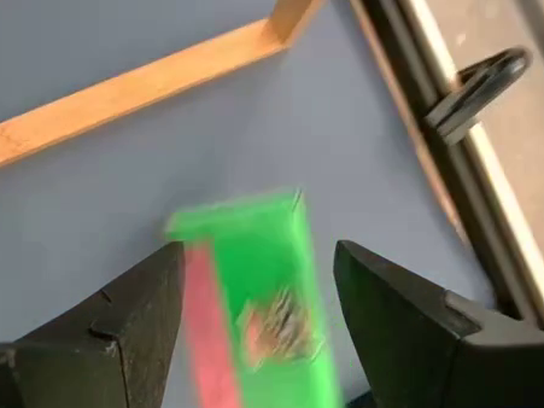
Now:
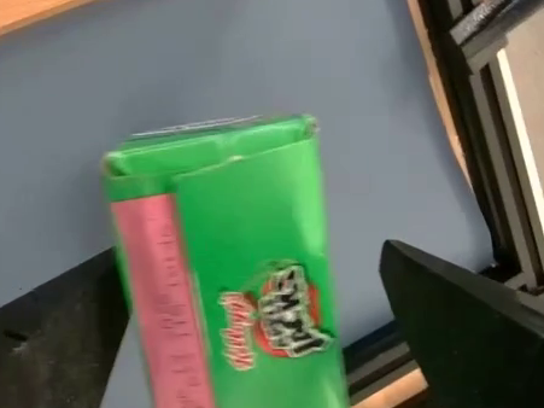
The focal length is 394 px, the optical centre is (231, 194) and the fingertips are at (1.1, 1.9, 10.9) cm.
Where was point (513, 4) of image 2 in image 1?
[476, 92]
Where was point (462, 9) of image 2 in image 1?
[436, 98]
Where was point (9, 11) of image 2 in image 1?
[84, 118]
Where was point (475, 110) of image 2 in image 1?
[457, 177]
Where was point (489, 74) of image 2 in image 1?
[464, 148]
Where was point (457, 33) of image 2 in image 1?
[433, 116]
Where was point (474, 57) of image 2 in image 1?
[450, 134]
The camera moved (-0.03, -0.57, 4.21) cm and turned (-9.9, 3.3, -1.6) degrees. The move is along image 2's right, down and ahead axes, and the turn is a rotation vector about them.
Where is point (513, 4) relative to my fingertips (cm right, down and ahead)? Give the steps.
Match in image 1: (476, 92)
Lens distortion: small
With the camera's turn undone = (476, 92) rotated by (9.9, -3.3, 1.6) degrees = (463, 27)
Shift in x = 463 − 513 = -50 px
Pixels from centre = 463 − 231 = 232 px
Depth = (focal length × move right − pixels from centre × move ahead) ÷ shift = (394 × (-0.03) − 232 × 4.21) ÷ (-50) = (-11.82 − 976.72) ÷ (-50) = -988.54 ÷ (-50) = 19.8 cm
Right of the camera ≈ 14.4 cm
Down from the camera ≈ -9.7 cm
From the fingertips = (right, down, depth) − fingertips = (14.4, -9.7, 19.8) − (1.1, 1.9, 10.9) = (13.3, -11.6, 8.9) cm
Would the fingertips close on that exact spot? no
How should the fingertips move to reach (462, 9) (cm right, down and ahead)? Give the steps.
Match in image 1: (436, 98)
Lens distortion: small
With the camera's turn undone = (436, 98) rotated by (9.9, -3.3, 1.6) degrees = (422, 32)
Shift in x = 422 − 462 = -40 px
Pixels from centre = 422 − 231 = 191 px
Depth = (focal length × move right − pixels from centre × move ahead) ÷ shift = (394 × (-0.03) − 191 × 4.21) ÷ (-40) = (-11.82 − 804.11) ÷ (-40) = -815.93 ÷ (-40) = 20.4 cm
Right of the camera ≈ 12.1 cm
Down from the camera ≈ -9.7 cm
From the fingertips = (right, down, depth) − fingertips = (12.1, -9.7, 20.4) − (1.1, 1.9, 10.9) = (11.0, -11.6, 9.5) cm
Would the fingertips close on that exact spot? no
